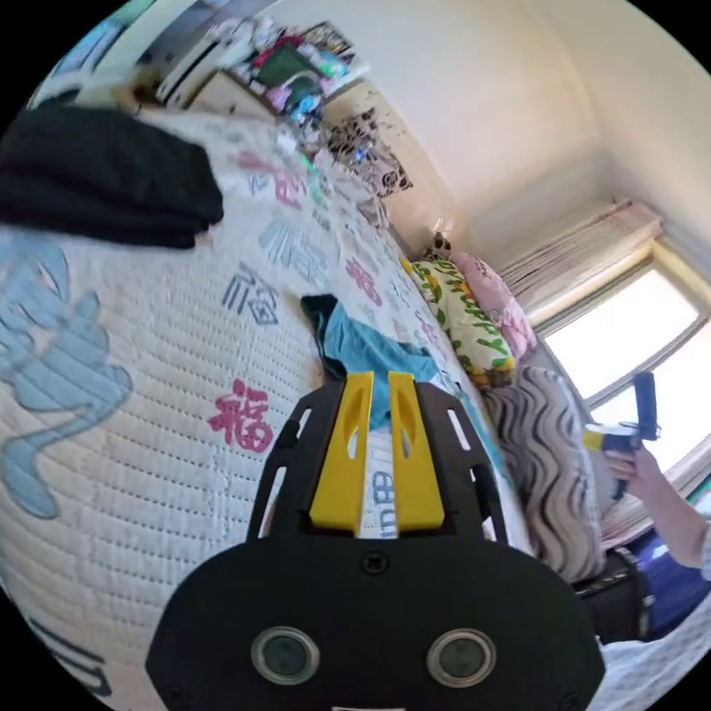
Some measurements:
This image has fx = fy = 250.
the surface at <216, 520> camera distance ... 4.9 inches.
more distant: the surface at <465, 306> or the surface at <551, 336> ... The surface at <551, 336>.
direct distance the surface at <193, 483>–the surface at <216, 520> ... 1.1 inches.
